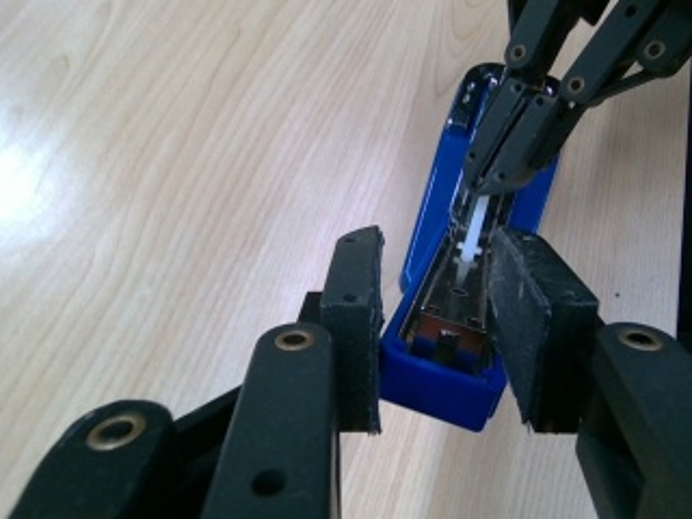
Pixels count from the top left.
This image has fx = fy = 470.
> Which one is more in the foreground, the surface at column 615, row 148 or the surface at column 682, row 271?
surface at column 615, row 148
> what depth is the blue stapler at column 450, row 379 at
Report lengths in centimetres. Leave out the unit.
8.9
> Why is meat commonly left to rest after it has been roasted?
Resting allows the juices to redistribute, so that the meat remains moist when it is carved.
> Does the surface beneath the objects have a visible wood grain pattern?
Yes, it does.
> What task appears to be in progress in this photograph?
Two robotic grippers appear to be handling an opened stapler, possibly in order to load or adjust its staples.
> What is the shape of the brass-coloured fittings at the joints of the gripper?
Circular, like rings
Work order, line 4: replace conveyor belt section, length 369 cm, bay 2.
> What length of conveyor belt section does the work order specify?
369 cm
